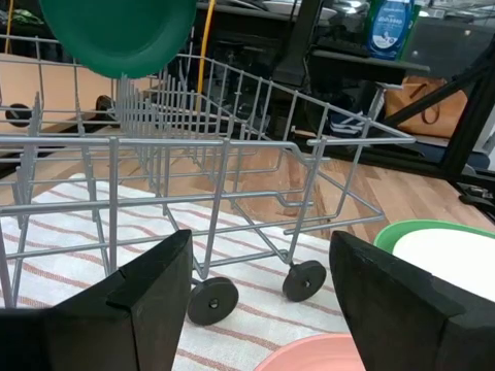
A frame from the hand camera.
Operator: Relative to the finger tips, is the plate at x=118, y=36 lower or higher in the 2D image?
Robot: Higher.
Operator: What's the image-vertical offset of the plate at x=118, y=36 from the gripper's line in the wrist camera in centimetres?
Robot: 9.1 centimeters up.
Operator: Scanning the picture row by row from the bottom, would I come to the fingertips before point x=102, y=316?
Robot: No.
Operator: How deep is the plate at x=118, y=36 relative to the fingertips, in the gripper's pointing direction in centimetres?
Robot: 33.4 centimeters.
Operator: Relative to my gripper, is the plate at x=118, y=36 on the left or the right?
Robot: Left.
